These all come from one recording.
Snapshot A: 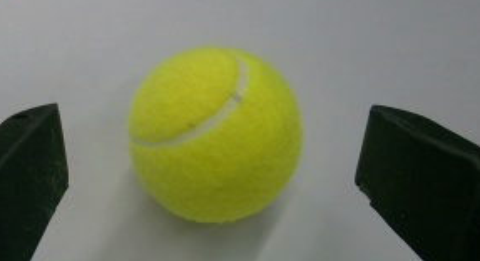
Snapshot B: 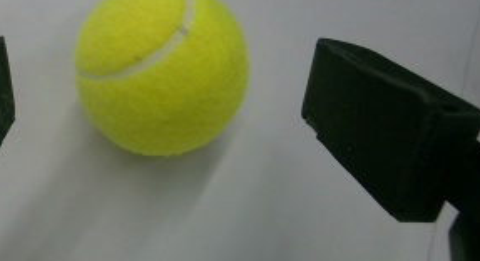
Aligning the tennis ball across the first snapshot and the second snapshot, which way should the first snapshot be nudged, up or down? up
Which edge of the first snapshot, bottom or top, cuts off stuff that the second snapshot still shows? bottom
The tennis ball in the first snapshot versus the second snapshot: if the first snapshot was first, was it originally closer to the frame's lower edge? yes
